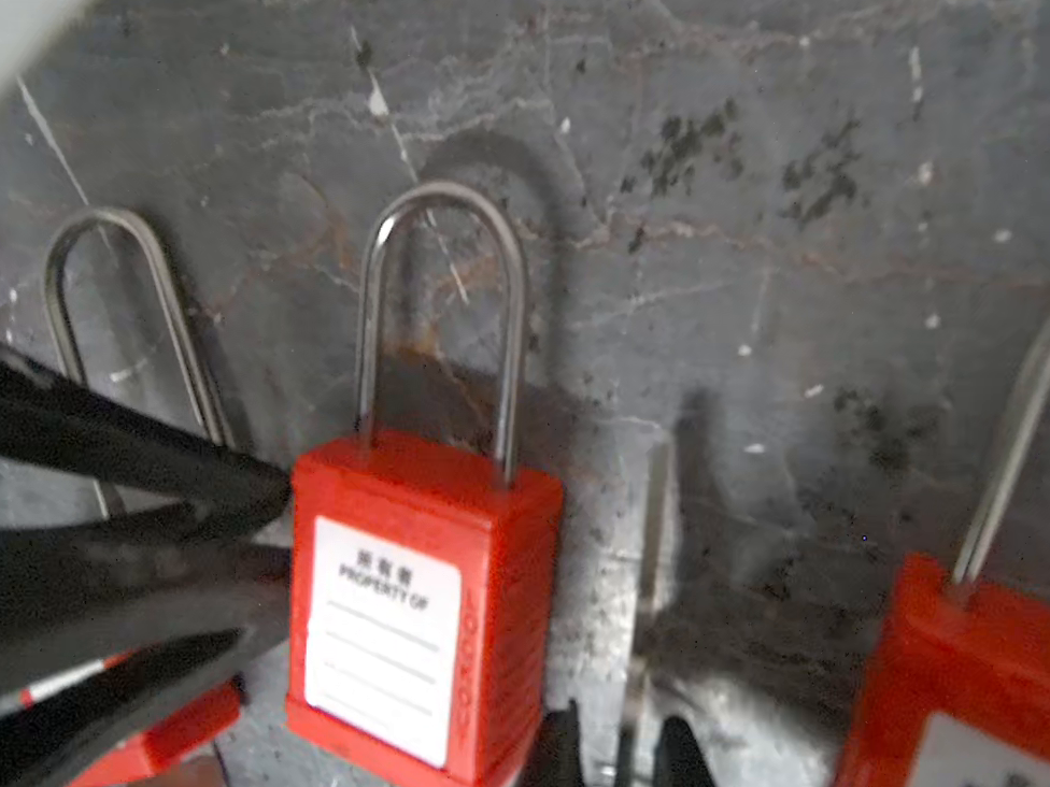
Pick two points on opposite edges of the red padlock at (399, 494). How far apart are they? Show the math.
Real size ≈ 4.1 cm
Opposite edges: (294, 484), (560, 510)
Size in the image = sqrt((560 - 294)^2 + (510 - 484)^2) = 267 px
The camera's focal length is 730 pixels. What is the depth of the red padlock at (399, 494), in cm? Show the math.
Distance from the camera = focal length * real size / size in the image = 730 * 4.1 / 267 = 11.2 cm
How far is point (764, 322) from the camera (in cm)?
10.2
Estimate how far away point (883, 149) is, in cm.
9.4
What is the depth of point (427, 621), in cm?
10.6
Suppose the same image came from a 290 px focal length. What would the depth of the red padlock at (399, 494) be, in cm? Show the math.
Distance from the camera = focal length * real size / size in the image = 290 * 4.1 / 267 = 4.5 cm
